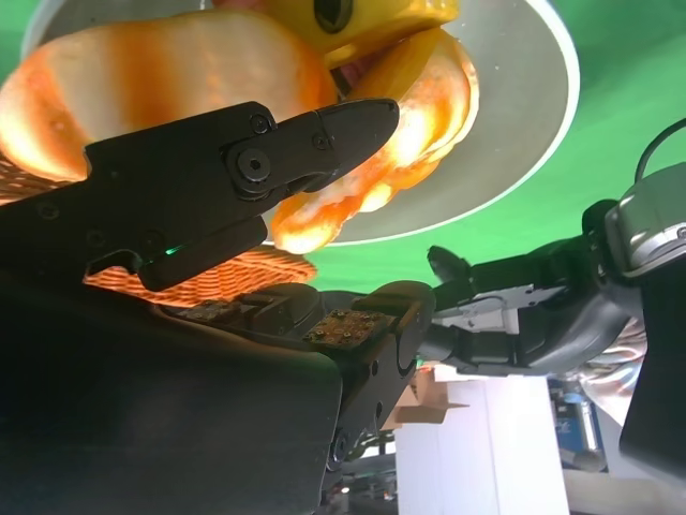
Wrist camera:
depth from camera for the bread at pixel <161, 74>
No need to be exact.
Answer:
12 cm
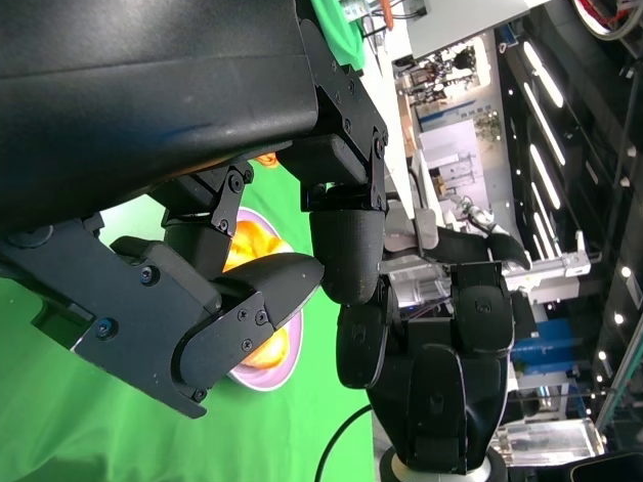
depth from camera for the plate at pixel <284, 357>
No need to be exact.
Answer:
42 cm
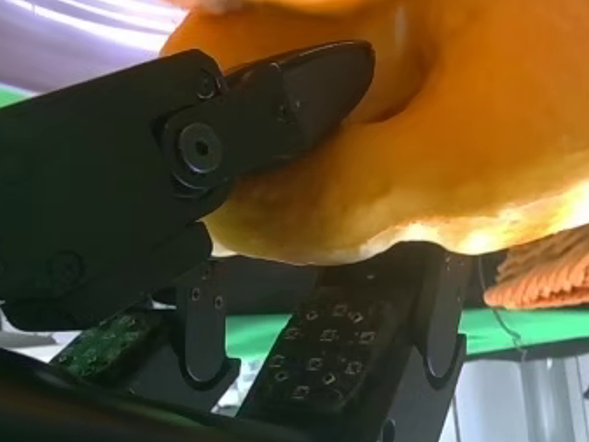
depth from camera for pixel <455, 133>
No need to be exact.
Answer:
12 cm
